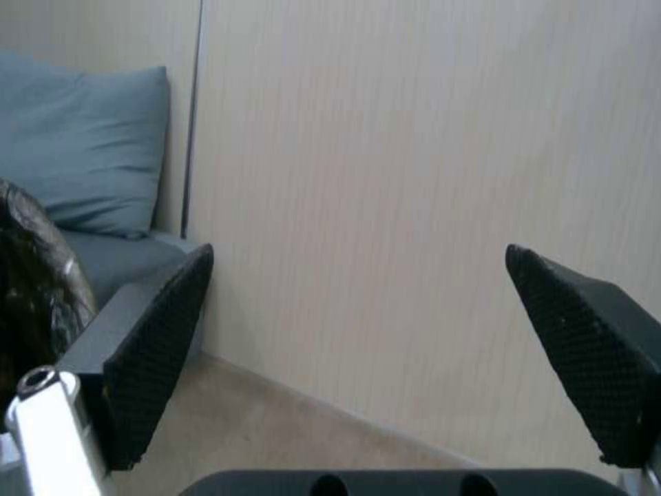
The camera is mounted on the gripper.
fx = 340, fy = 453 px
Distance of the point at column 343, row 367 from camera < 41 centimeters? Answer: no
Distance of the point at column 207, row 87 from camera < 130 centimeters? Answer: yes
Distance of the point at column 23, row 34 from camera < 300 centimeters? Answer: yes
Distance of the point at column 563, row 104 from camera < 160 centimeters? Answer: yes
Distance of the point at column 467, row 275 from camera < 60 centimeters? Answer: no
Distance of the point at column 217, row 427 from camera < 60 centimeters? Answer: no
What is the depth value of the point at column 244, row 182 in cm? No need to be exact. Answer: 102
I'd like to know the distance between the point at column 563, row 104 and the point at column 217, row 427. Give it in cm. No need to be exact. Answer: 100
